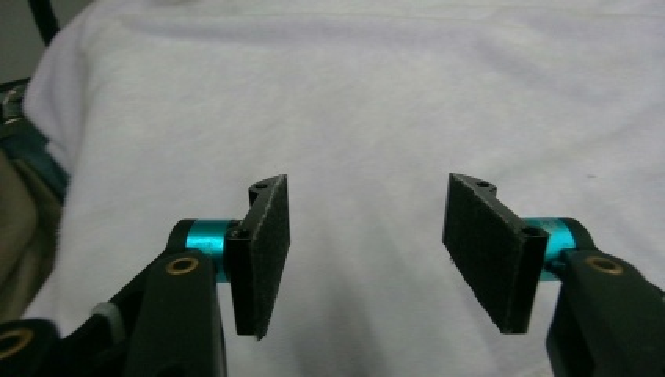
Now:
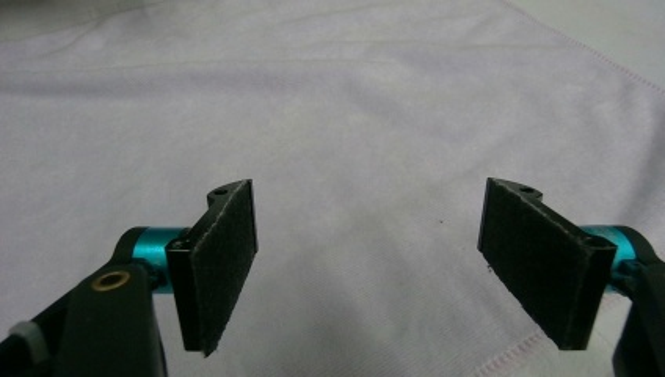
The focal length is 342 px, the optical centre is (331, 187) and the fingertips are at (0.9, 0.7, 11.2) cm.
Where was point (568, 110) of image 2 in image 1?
out of view
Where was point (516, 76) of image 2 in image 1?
[660, 46]
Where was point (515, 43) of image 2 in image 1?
[655, 13]
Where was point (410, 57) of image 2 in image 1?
[539, 22]
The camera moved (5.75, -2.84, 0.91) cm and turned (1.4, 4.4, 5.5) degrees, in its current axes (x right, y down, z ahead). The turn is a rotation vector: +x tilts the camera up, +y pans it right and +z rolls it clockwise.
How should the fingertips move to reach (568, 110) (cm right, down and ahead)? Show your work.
Same point in image 1: out of view, so can't triangulate
Depth ≈ 19.7 cm
Right of the camera ≈ 13.8 cm
Down from the camera ≈ -4.5 cm
From the fingertips = (right, down, depth) - fingertips = (13.8, -4.5, 19.7) - (0.9, 0.7, 11.2) = (12.9, -5.2, 8.5) cm
Is that point where the fingertips would close? no
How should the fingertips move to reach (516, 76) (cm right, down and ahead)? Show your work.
Same point in image 1: (660, 46)
Lens distortion: small
Corrected for the turn = (660, 46) rotated by (-1.4, -4.4, -5.5) degrees = (597, 37)
Parallax in x = 597 - 516 = 81 px
Pixels from centre = 597 - 331 = 266 px
Depth = (focal length · move right - pixels from centre · move ahead) / parallax = (342 · 5.75 - 266 · 0.91) / 81 = (1966.5 - 242.06) / 81 = 1724.44 / 81 = 21.3 cm
Right of the camera ≈ 11.6 cm
Down from the camera ≈ -7.1 cm
From the fingertips = (right, down, depth) - fingertips = (11.6, -7.1, 21.3) - (0.9, 0.7, 11.2) = (10.7, -7.8, 10.1) cm
Is that point where the fingertips would close? no
